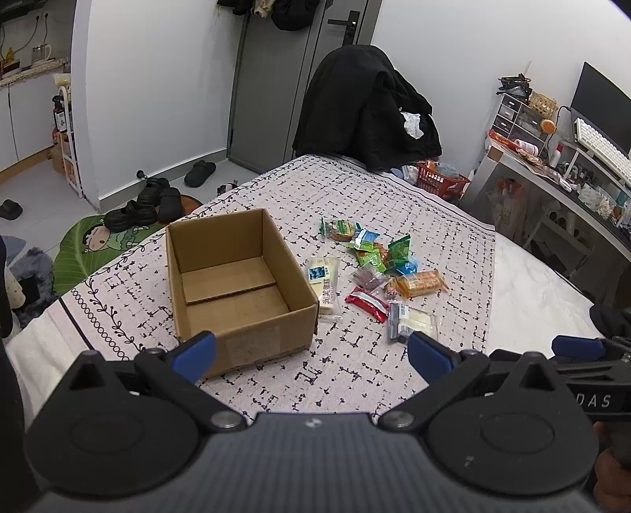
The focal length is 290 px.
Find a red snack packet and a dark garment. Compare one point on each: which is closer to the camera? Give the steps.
Red snack packet: pixel (366, 302), depth ≈ 43.4 cm
Dark garment: pixel (355, 95), depth ≈ 71.2 cm
Depths: 43.4 < 71.2
Closer to the camera: red snack packet
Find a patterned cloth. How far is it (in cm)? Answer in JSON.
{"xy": [351, 369], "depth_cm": 35.4}
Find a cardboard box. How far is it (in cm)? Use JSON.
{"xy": [237, 283], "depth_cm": 43.2}
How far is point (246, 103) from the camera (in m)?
1.507
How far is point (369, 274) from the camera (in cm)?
47.1
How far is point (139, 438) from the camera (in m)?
0.046
